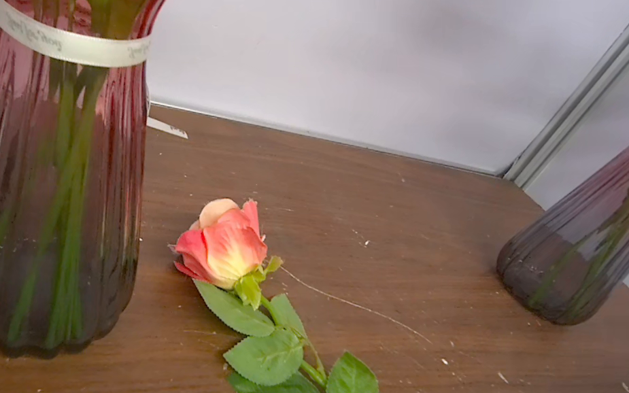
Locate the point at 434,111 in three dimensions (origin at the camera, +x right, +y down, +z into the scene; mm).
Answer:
(175, -119, 757)

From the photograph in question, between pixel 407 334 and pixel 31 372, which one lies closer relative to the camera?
pixel 31 372

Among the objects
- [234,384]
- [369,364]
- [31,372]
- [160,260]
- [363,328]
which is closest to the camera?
[31,372]

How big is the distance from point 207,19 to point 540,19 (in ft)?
1.582

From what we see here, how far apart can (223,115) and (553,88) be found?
21.73 inches

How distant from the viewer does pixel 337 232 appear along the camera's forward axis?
476 mm

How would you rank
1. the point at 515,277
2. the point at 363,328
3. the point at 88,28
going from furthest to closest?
the point at 515,277, the point at 363,328, the point at 88,28

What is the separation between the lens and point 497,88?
78.2cm

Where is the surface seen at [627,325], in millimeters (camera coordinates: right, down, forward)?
(362, 145, 626)

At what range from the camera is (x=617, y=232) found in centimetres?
50.2

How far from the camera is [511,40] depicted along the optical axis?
73.2cm

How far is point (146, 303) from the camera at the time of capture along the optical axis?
0.954 ft

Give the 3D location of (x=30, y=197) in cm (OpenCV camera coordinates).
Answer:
(-12.4, 0.1, 18.1)

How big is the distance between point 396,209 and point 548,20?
1.211 ft

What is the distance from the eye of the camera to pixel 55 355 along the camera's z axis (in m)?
0.229

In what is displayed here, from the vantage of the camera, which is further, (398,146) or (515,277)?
(398,146)

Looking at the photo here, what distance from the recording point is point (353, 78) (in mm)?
655

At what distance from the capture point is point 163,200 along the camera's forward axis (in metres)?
0.382

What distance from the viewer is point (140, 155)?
0.214m

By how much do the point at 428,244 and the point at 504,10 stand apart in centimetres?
34.3

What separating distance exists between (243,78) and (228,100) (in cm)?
3.3

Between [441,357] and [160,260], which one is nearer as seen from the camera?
[160,260]

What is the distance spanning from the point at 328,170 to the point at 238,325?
30.7cm
